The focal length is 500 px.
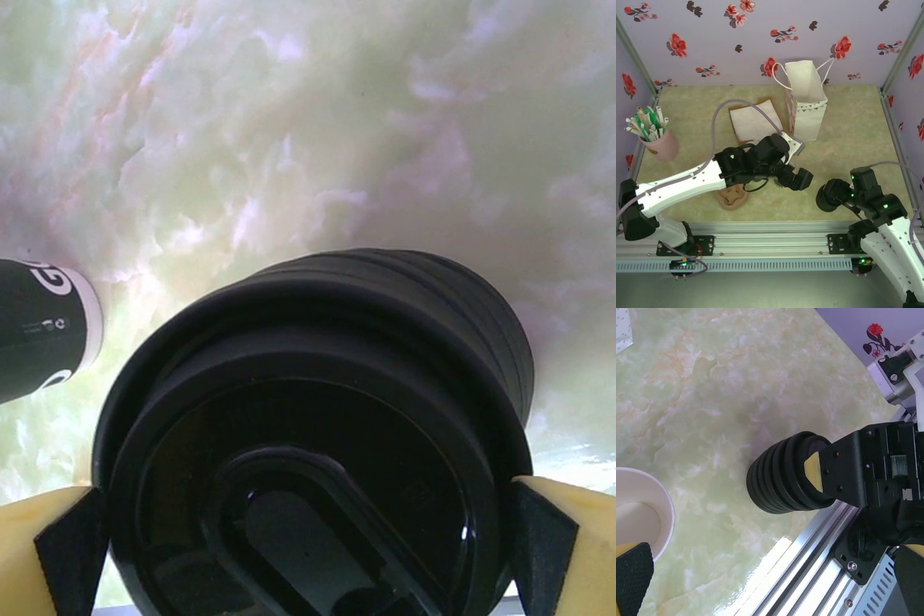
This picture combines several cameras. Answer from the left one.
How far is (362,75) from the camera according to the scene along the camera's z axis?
188 mm

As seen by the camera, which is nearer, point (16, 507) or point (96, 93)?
point (16, 507)

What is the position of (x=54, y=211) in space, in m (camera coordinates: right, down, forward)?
(-0.141, -0.053, 0.273)

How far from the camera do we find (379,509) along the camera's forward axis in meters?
0.09

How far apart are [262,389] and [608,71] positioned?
14.9 cm

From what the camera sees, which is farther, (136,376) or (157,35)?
(157,35)

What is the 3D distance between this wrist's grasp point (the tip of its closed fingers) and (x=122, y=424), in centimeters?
3.7

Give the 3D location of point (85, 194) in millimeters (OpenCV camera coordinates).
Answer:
(-118, -60, 261)

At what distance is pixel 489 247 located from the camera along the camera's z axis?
17.4cm

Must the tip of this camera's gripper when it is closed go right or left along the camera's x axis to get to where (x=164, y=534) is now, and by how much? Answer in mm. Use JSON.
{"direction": "left", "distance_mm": 26}

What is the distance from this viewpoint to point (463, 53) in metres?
0.17

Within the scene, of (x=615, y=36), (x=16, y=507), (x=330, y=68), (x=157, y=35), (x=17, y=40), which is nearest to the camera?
(x=16, y=507)

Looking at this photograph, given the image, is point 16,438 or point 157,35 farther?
point 16,438

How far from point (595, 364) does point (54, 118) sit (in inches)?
11.07

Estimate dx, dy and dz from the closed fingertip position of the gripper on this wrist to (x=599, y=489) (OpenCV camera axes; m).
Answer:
(0.097, 0.023, 0.072)

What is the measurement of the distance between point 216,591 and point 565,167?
156mm

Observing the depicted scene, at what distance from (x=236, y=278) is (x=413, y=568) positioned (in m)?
0.16

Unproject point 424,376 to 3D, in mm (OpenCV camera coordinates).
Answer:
(19, 11, 82)

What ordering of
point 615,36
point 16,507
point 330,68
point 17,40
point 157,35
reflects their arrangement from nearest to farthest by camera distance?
point 16,507, point 615,36, point 330,68, point 157,35, point 17,40

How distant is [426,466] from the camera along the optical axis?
82mm

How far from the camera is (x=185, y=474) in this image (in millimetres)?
87

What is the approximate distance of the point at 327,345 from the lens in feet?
0.26

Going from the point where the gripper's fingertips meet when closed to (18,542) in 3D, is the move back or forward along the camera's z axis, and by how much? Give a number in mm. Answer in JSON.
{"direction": "back", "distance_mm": 25}

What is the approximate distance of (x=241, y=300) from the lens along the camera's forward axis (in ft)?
0.29

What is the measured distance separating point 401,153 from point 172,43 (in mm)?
124

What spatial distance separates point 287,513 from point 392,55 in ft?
0.54

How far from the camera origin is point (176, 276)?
23.7 centimetres
